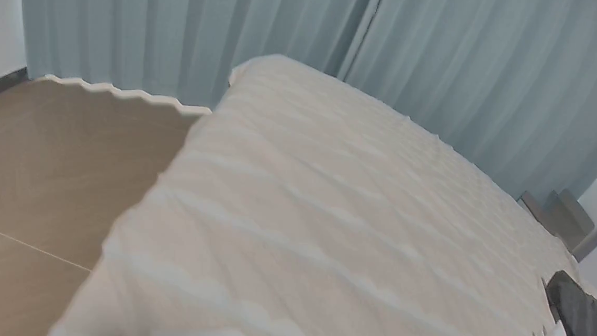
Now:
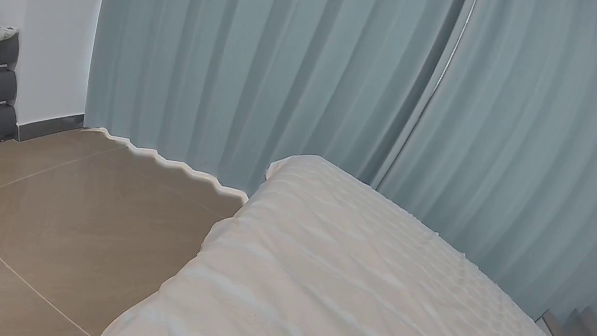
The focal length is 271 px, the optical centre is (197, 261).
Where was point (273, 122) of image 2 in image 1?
[226, 31]
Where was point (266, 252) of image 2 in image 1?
[250, 132]
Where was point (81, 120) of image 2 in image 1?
[25, 72]
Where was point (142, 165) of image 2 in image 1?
[99, 101]
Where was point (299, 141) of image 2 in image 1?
[256, 44]
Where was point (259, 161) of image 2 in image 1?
[219, 72]
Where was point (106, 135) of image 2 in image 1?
[55, 81]
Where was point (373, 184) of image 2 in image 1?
[338, 79]
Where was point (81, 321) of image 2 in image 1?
[79, 259]
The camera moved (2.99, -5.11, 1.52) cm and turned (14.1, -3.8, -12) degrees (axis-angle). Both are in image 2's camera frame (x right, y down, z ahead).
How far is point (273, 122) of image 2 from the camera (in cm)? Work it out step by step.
Match in image 1: (226, 31)
Lens distortion: too large to triangulate
Depth by eye ≈ 111.0 cm
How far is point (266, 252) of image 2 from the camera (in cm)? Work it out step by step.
Match in image 1: (250, 132)
Lens distortion: too large to triangulate
Depth by eye ≈ 33.2 cm
